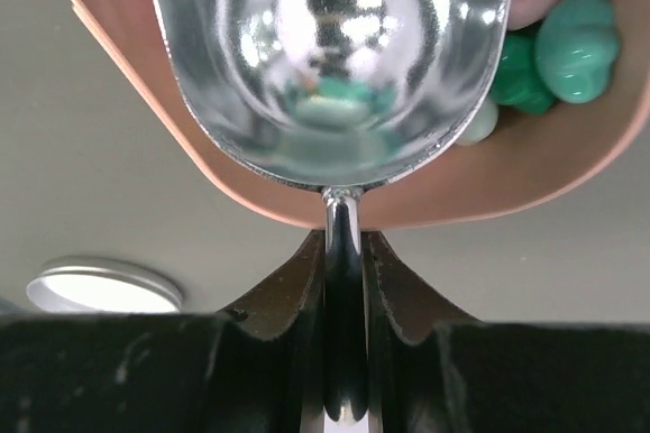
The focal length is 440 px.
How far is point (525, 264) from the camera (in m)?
0.236
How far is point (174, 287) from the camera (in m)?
0.263
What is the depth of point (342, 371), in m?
0.101
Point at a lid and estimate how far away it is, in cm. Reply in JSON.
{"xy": [108, 285], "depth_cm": 25.5}
